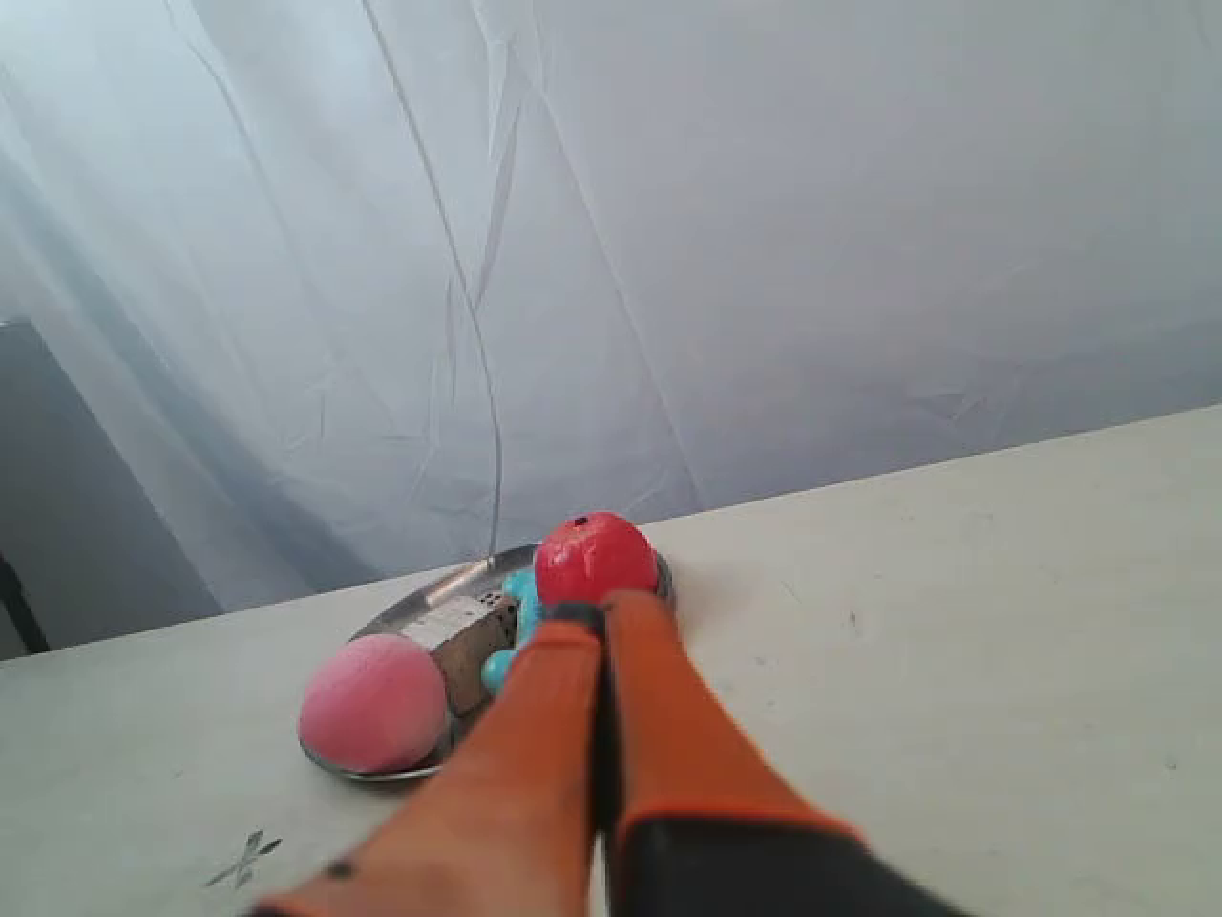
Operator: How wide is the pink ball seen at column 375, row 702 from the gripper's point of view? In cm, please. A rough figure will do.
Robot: 8 centimeters.
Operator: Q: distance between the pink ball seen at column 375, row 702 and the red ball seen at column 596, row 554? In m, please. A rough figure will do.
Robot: 0.15 meters.
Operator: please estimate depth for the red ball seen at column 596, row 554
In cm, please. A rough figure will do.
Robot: 59 centimeters.
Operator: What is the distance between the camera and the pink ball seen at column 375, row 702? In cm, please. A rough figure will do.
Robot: 52 centimeters.
